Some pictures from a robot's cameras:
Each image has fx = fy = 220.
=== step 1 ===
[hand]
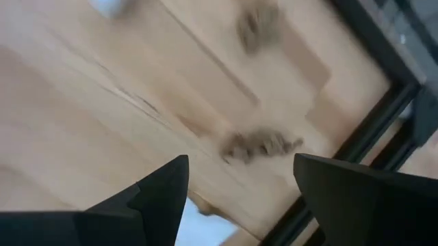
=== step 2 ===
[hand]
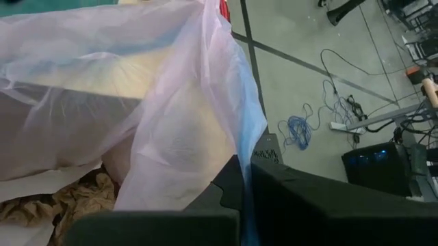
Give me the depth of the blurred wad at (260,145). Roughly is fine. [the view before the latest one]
It's 26 centimetres away.
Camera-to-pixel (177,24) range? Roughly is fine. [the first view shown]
I'd say 23 centimetres.
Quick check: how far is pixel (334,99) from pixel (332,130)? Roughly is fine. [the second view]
That's roughly 47 centimetres.
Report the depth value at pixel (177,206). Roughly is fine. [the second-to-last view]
Looks like 9 centimetres.
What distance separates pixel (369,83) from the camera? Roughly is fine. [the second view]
It's 344 centimetres away.
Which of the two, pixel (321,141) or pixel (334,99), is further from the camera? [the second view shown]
Pixel (334,99) is further away.
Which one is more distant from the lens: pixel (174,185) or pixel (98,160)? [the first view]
Looks like pixel (98,160).
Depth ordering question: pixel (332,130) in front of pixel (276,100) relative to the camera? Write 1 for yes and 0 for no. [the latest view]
0
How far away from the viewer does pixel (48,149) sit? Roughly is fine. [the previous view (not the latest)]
22 centimetres.
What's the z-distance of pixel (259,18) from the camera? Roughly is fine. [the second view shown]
Estimated at 228 centimetres.
